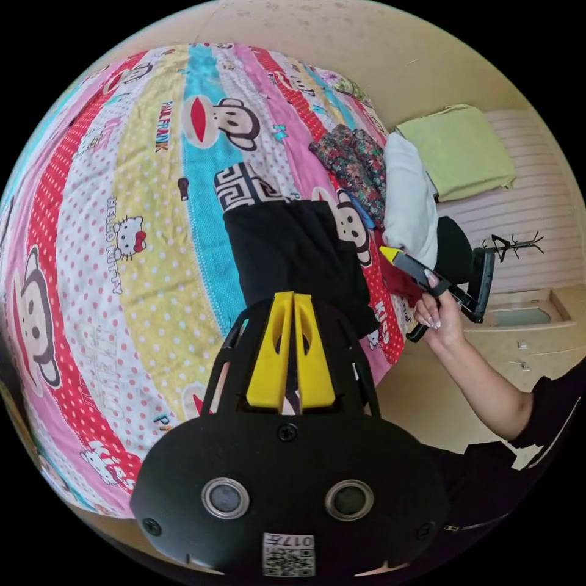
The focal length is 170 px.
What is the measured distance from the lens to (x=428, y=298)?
0.257m

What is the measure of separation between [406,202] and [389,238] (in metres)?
0.123

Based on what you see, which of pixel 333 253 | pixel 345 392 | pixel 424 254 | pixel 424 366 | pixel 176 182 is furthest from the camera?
pixel 424 366

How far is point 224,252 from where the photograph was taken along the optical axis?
9.79 inches

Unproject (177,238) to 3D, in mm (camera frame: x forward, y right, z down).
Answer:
(211, -174, -90)

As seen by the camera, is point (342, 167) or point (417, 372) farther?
point (417, 372)

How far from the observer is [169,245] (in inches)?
8.03

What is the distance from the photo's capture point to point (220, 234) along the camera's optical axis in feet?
0.809

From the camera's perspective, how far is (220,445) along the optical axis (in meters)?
0.040

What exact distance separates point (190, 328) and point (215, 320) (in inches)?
1.57

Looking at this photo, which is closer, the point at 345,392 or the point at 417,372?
the point at 345,392

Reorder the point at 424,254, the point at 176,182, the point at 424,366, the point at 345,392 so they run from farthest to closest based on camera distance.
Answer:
1. the point at 424,366
2. the point at 424,254
3. the point at 176,182
4. the point at 345,392

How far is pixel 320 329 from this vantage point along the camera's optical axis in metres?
0.093

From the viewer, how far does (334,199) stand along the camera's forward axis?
40.4 centimetres

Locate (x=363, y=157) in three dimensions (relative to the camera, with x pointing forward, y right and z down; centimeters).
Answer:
(37.9, 19.9, -41.5)

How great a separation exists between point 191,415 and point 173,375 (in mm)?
75

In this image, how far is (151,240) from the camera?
188 mm

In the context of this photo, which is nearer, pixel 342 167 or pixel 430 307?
pixel 430 307

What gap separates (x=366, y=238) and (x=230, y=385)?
0.508 m

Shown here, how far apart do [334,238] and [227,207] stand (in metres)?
0.233

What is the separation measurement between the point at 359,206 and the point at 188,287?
48.9 centimetres

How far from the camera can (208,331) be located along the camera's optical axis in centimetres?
22.9

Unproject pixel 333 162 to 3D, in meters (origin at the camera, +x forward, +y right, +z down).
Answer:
(0.364, 0.100, -0.360)
